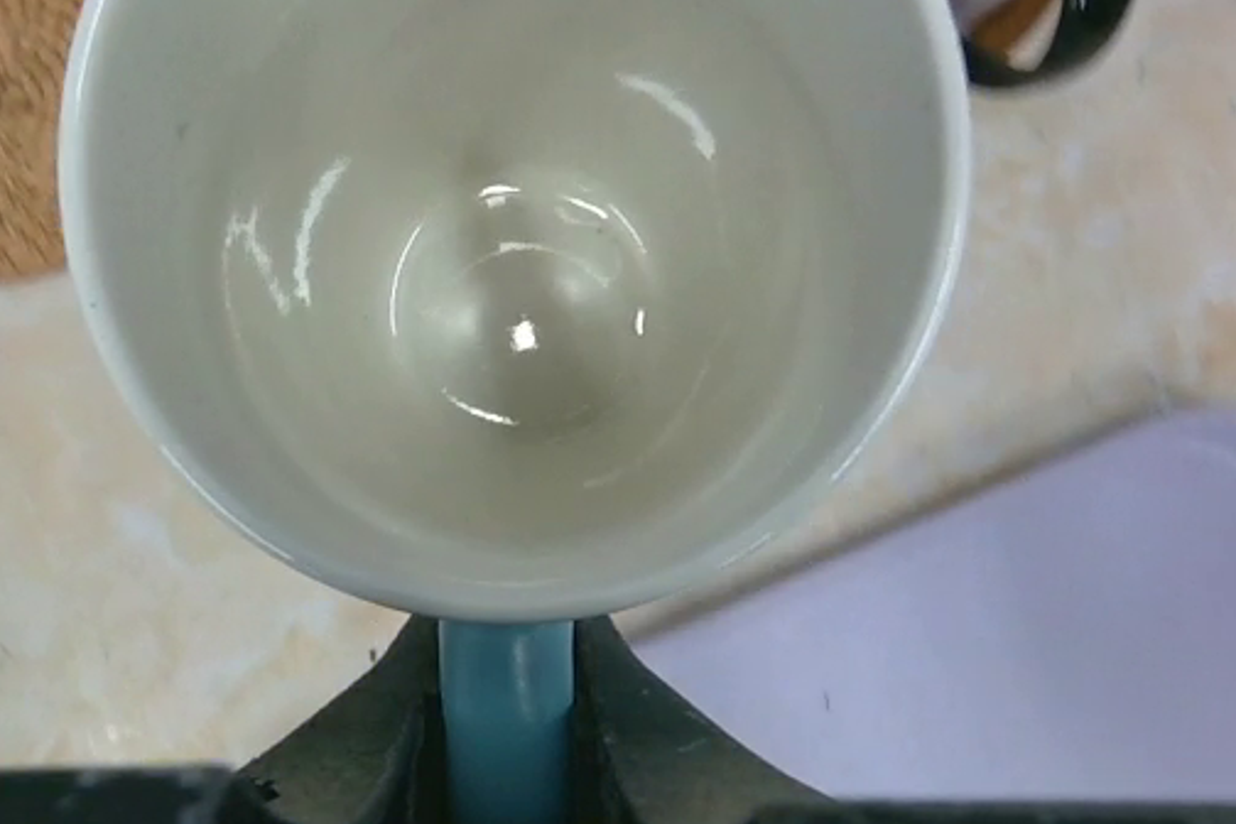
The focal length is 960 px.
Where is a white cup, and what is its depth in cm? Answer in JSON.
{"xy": [513, 231], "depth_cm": 13.2}
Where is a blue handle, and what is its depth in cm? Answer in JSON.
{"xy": [503, 673], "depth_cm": 9.8}
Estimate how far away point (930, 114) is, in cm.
8.9
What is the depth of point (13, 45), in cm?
27.6
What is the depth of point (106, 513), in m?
0.267
